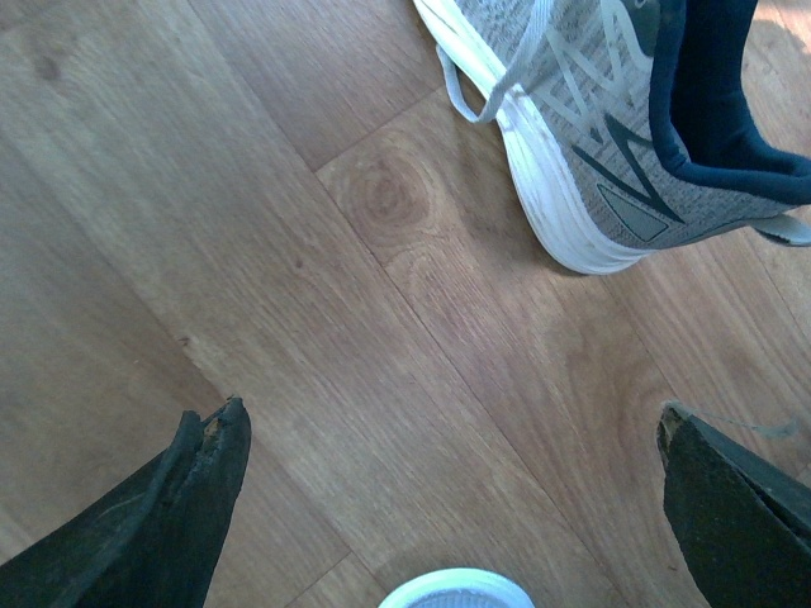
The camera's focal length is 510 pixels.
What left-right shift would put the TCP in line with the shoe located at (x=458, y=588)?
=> 1.9 centimeters right
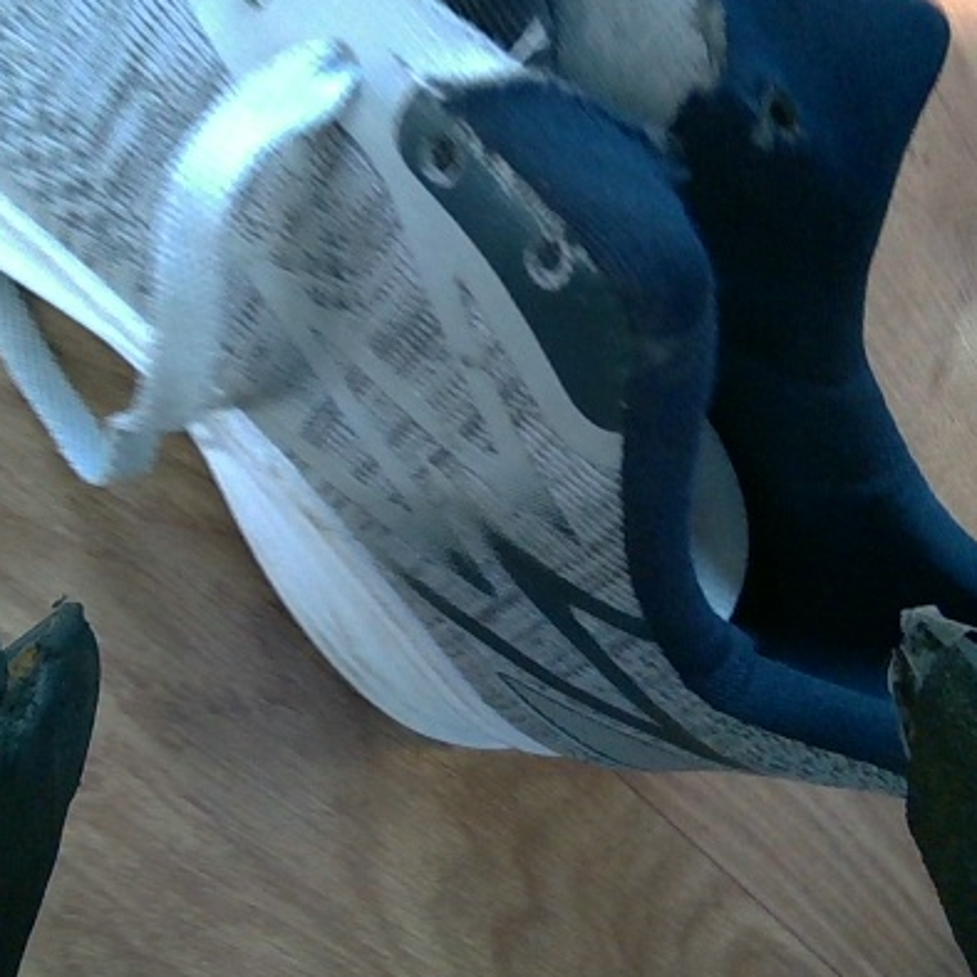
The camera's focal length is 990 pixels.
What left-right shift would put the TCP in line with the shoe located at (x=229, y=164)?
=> 2.4 centimeters left
